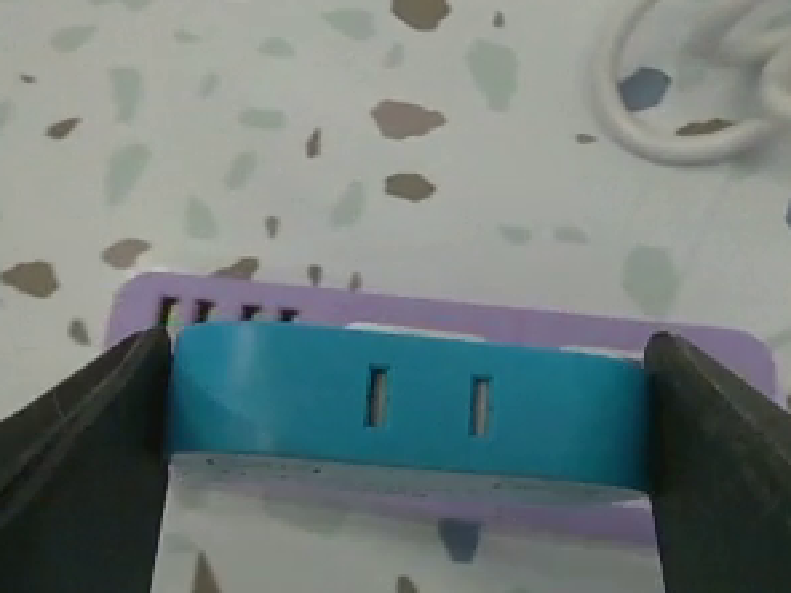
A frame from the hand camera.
Direction check: does moving the strip to the blue plug mean going left or right in the image?
a. left
b. right

a. left

Destination is the strip. Moving the blue plug there: closer to the camera or farther from the camera?
a. farther
b. closer

a. farther

Estimate the width of the blue plug: is it below 40mm?
a. No
b. Yes

b. Yes

